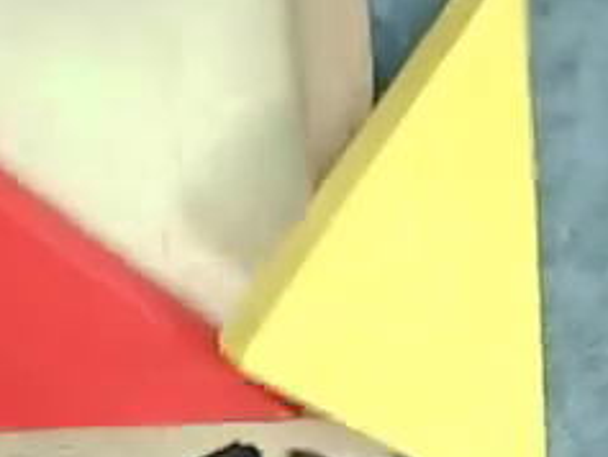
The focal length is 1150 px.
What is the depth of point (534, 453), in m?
0.19
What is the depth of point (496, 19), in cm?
16.0
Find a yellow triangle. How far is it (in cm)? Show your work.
Position in the image: (393, 311)
Edges: (284, 244), (538, 234)
Span in the image = √((538 − 284)² + (244 − 234)²) = 254 px
True span ≈ 3.9 cm
Depth = focal length × true span / span in the image = 1150 × 3.9 / 254 = 17.7 cm
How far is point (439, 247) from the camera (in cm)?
17.0
